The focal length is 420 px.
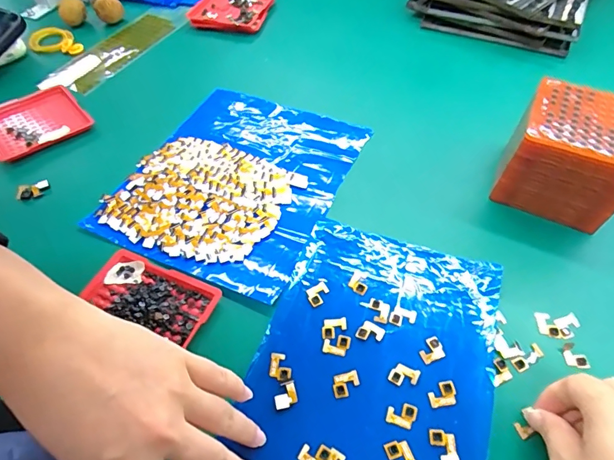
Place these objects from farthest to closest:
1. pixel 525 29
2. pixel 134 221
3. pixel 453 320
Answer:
pixel 525 29, pixel 134 221, pixel 453 320

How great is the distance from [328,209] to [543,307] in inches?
7.29

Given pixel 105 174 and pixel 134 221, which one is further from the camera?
pixel 105 174

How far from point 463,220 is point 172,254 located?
262 millimetres

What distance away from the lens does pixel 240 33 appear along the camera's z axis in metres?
0.57

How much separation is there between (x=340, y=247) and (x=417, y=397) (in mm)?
129

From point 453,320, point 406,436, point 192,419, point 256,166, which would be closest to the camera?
point 192,419

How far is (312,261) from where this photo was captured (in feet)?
1.14

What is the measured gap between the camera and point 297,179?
40.4 cm

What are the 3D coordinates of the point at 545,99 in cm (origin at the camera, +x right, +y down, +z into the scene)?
(19.3, -10.5, 34.8)

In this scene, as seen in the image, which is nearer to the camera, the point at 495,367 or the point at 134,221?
the point at 495,367

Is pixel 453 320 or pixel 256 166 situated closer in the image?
pixel 453 320

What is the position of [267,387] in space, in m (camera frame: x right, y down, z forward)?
(-0.027, 0.106, 0.287)

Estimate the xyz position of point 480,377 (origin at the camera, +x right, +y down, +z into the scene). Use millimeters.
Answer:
(117, 100, 291)

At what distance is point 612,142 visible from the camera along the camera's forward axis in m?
0.32

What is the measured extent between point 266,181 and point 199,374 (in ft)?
0.69

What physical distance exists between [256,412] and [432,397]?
0.12 meters

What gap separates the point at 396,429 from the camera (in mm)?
274

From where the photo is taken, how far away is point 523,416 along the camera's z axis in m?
0.28

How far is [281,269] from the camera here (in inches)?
13.53

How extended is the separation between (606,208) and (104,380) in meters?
0.37

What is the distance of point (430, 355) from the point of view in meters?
0.30

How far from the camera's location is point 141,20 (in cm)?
59.7
